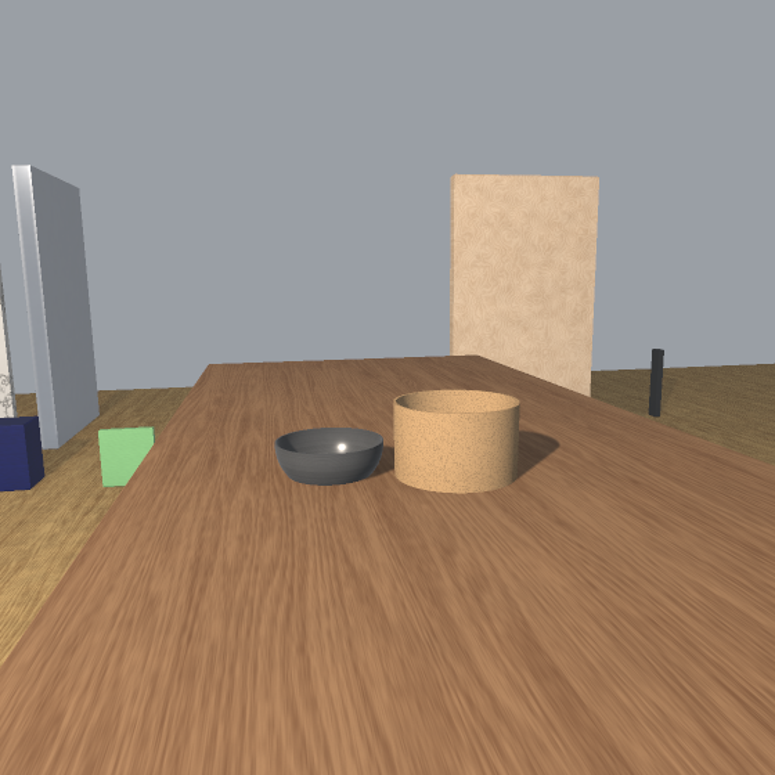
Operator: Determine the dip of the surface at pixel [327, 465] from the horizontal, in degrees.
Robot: 80
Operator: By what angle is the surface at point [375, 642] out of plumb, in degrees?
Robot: 90
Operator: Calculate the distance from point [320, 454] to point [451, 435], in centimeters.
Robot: 11
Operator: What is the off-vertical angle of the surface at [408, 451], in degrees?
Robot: 1
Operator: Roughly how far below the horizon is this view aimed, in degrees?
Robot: 10
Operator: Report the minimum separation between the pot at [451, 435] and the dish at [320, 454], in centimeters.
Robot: 1
